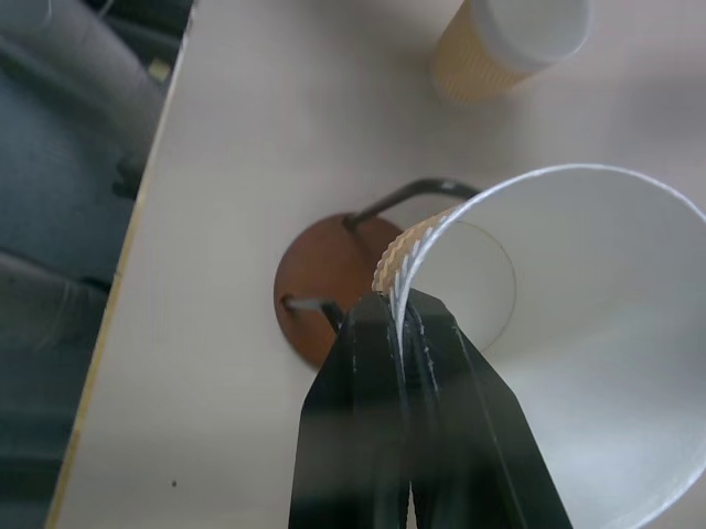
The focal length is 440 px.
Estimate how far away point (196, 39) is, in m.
0.272
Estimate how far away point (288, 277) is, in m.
0.271
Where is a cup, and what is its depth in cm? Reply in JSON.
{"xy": [496, 43], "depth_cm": 25.4}
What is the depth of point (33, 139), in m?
0.859
